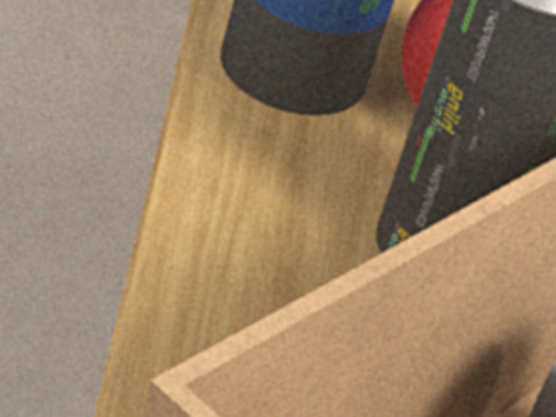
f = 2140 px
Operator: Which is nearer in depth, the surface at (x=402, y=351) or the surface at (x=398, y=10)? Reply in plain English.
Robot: Should be the surface at (x=402, y=351).
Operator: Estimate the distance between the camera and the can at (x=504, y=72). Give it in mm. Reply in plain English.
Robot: Around 699 mm.
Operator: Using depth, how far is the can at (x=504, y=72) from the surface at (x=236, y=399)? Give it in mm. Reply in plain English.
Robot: Around 189 mm.
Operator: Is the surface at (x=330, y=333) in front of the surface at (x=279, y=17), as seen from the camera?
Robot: Yes
